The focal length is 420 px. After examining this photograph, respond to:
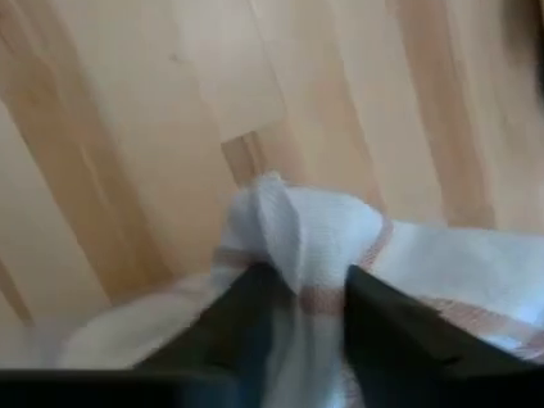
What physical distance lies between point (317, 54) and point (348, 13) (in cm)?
3.1

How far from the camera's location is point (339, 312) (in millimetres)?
92

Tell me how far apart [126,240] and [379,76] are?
18.2 cm

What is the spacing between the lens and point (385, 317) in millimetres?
75

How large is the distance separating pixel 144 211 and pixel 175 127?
4.9 cm

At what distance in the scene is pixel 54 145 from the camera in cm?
20.7

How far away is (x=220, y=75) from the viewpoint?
0.23 metres

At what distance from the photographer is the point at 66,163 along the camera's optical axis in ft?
0.69

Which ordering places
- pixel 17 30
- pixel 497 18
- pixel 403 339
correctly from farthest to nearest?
pixel 497 18 > pixel 17 30 > pixel 403 339

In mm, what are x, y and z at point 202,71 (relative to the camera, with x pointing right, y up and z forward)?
(-38, 72, 225)

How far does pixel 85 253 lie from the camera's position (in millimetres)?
222

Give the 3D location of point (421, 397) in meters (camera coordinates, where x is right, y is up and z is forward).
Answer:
(0.022, -0.029, 0.062)

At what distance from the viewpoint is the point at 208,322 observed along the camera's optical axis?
7.1cm

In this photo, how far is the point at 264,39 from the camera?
0.23m

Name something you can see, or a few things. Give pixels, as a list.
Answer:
- white towel [454, 313]

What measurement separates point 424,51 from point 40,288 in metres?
0.27

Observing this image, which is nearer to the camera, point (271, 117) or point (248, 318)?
point (248, 318)

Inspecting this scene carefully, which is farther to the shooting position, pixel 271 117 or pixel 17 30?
pixel 271 117
